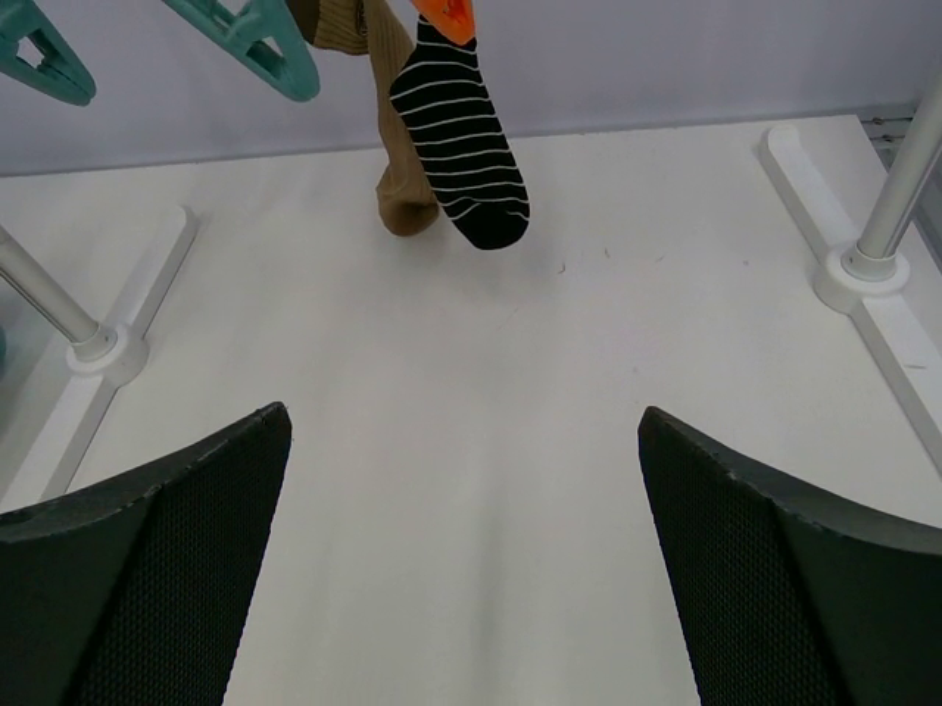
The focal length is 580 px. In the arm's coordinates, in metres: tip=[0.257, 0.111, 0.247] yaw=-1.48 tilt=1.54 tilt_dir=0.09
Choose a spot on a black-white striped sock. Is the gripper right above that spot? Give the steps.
Black-white striped sock: at (458, 147)
Going straight down, the gripper lands at: (537, 630)
Error right in the image ≈ -0.019 m
Error up in the image ≈ 0.241 m
Image right, in the arm's axes = (cos(yaw), sin(yaw)) = (cos(-1.48), sin(-1.48)) = (0.091, -0.996)
Image up, in the arm's axes = (-sin(yaw), cos(yaw)) = (0.996, 0.091)
Move = error right × image right + error up × image up = -0.019 × (0.091, -0.996) + 0.241 × (0.996, 0.091) = (0.238, 0.041) m
Goal = tip + move = (0.257, 0.111) + (0.238, 0.041) = (0.495, 0.152) m
Length of the move = √(0.238² + 0.041²) = 0.242 m
Lined up (within 0.02 m)? 0.242 ≥ 0.02, so no
